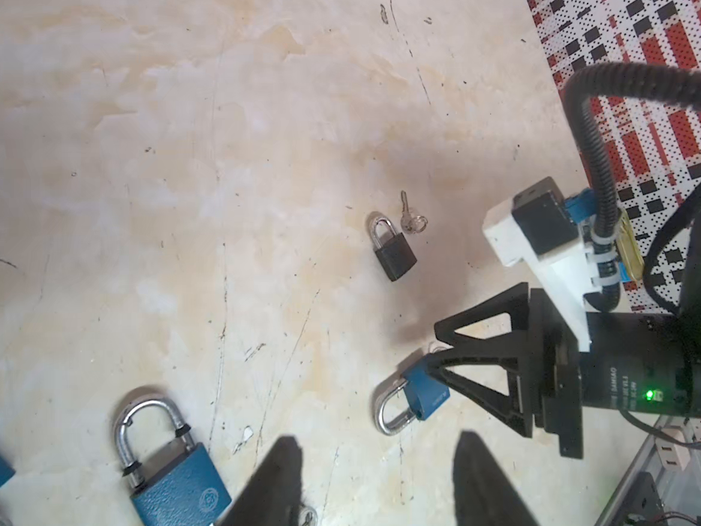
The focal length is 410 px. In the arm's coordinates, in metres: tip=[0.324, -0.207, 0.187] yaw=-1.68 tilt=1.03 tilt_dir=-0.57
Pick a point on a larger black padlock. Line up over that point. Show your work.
Larger black padlock: pixel (394, 255)
Where the gripper would land: (184, 438)
Gap right in the image ~ 0.143 m
Gap up in the image ~ 0.125 m
Image right, in the arm's axes = (cos(yaw), sin(yaw)) = (cos(-1.68), sin(-1.68)) = (-0.109, -0.994)
Image up, in the arm's axes = (-sin(yaw), cos(yaw)) = (0.994, -0.109)
Move = gap right * image right + gap up * image up = 0.143 * (-0.109, -0.994) + 0.125 * (0.994, -0.109) = (0.109, -0.156) m
New position = tip + move = (0.324, -0.207) + (0.109, -0.156) = (0.433, -0.363) m
Length of the move = sqrt(0.109**2 + (-0.156)**2) = 0.190 m
Lined up already (within 0.02 m)? 0.190 >= 0.02, so no
